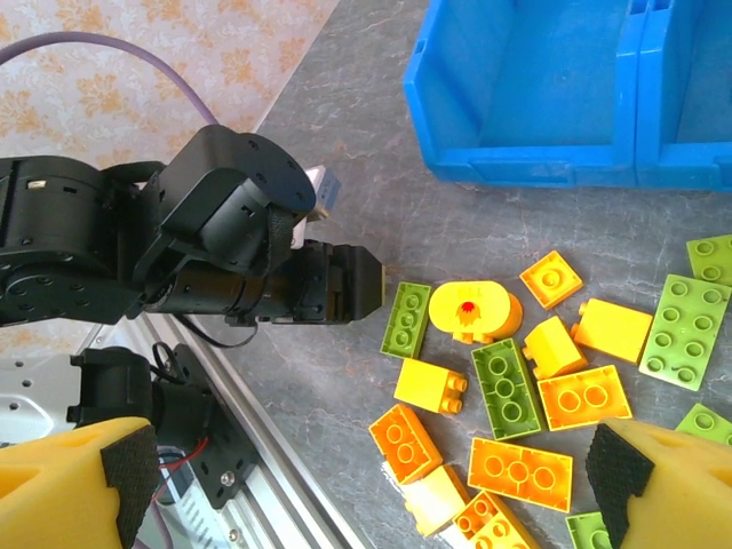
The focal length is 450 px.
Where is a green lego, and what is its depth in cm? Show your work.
Location: (407, 320)
Endpoints: (398, 357), (417, 284)
Span in pixels = √((417 - 398)² + (357 - 284)²) = 75 px
Physical span ≈ 6.4 cm
Distance from the camera = focal length · physical span / span in pixels = 450 · 6.4 / 75 = 38.4 cm
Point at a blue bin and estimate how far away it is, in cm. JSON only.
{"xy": [519, 86], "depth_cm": 40.1}
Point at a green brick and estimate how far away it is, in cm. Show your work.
Location: (687, 320)
Endpoints: (667, 381), (701, 280)
Span in pixels = √((701 - 667)² + (381 - 280)²) = 107 px
Physical span ≈ 6.3 cm
Distance from the camera = focal length · physical span / span in pixels = 450 · 6.3 / 107 = 26.5 cm
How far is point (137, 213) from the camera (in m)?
0.25
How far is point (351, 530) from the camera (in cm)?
35.7
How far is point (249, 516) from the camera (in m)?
0.42
